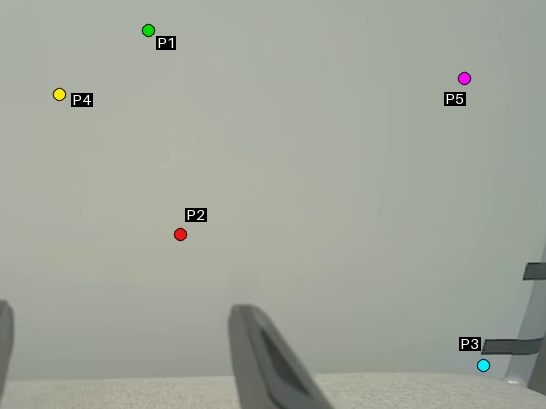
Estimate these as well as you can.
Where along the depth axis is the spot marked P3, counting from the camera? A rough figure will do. 70 centimetres
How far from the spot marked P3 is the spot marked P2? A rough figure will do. 39 centimetres
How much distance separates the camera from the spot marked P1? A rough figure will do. 52 centimetres
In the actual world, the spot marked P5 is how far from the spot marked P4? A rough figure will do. 38 centimetres
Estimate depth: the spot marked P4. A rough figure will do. 51 centimetres
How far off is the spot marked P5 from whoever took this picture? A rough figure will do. 60 centimetres
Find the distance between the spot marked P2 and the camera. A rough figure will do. 58 centimetres
